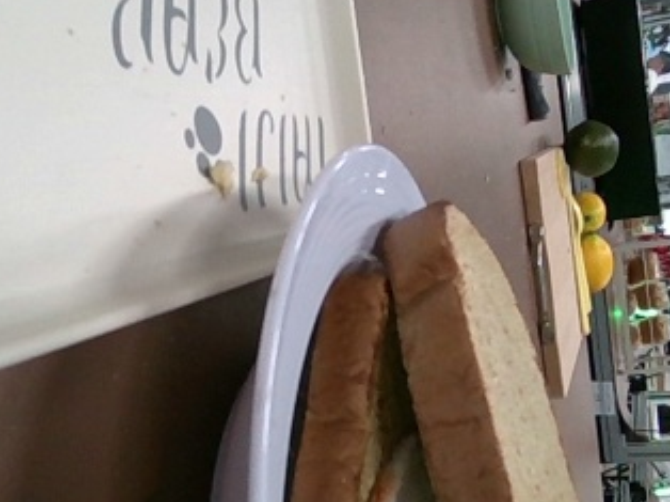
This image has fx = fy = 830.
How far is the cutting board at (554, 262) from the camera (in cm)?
83.4
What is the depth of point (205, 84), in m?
0.225
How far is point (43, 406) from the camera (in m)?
0.156
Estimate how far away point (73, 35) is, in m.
0.173
